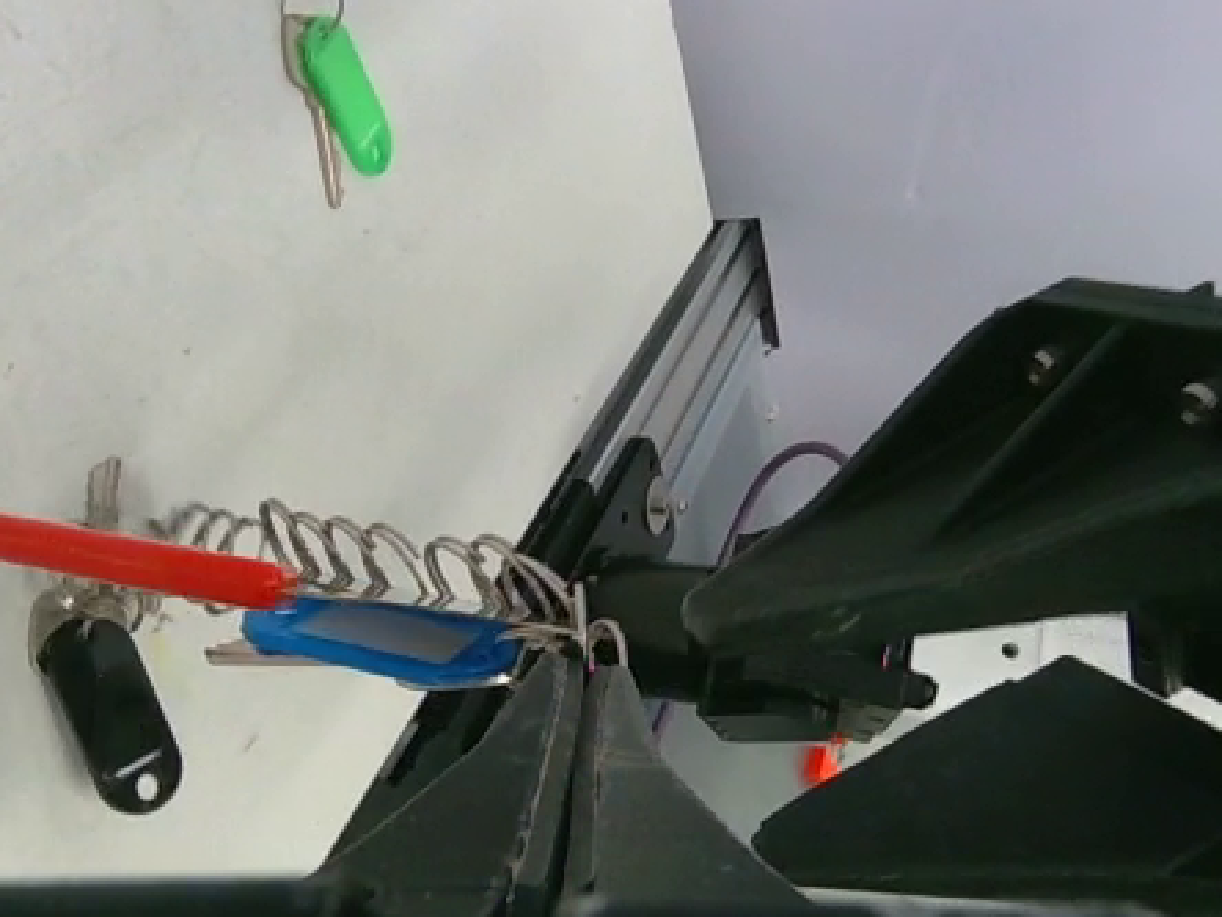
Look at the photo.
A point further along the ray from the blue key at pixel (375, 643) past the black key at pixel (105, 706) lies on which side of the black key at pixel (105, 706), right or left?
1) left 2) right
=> 1)
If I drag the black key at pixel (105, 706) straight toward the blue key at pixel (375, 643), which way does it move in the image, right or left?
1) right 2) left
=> 1)
